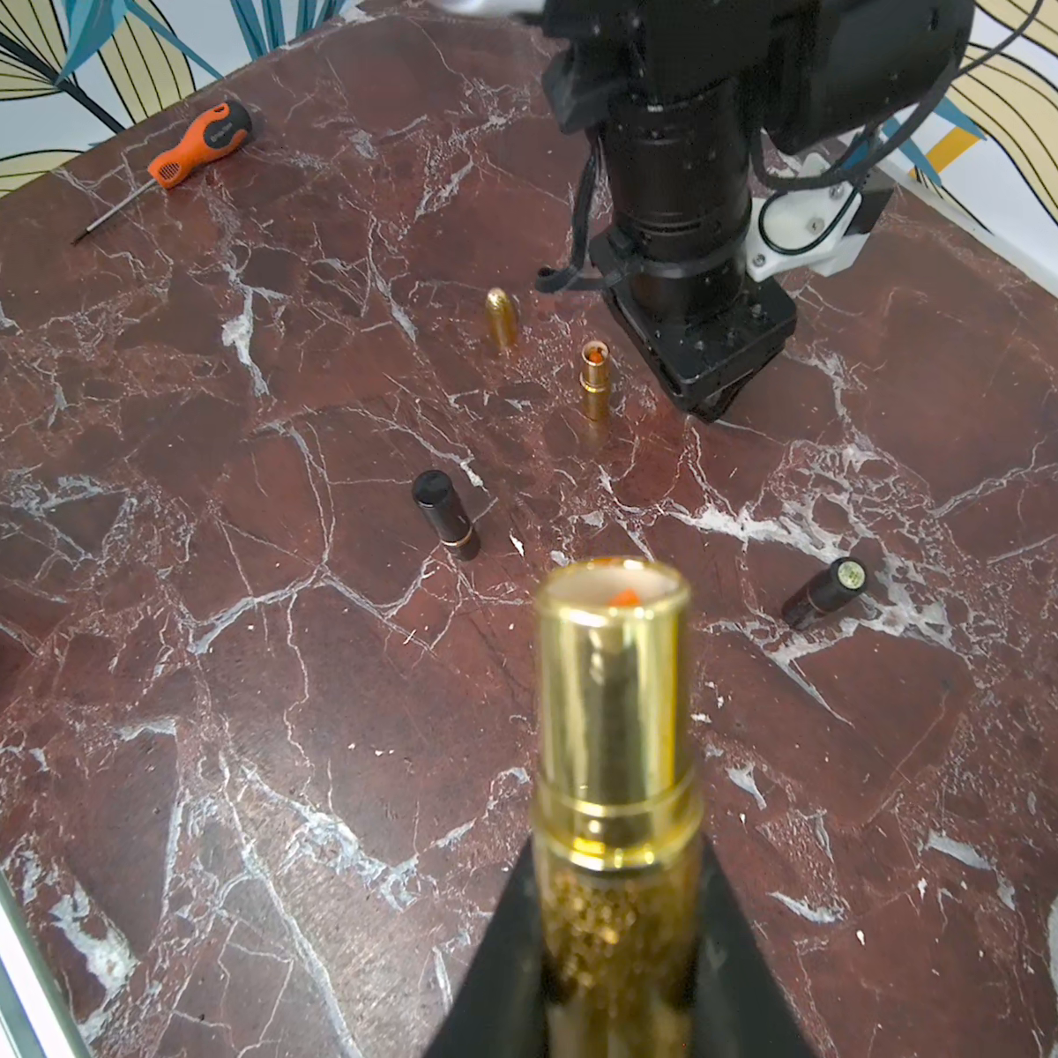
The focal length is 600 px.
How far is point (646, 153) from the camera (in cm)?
21.4
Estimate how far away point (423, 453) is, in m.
0.386
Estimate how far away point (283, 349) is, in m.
0.412
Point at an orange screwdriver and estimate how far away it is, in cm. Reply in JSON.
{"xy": [217, 134], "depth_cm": 45.5}
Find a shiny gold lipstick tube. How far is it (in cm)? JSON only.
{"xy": [617, 806], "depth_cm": 6.1}
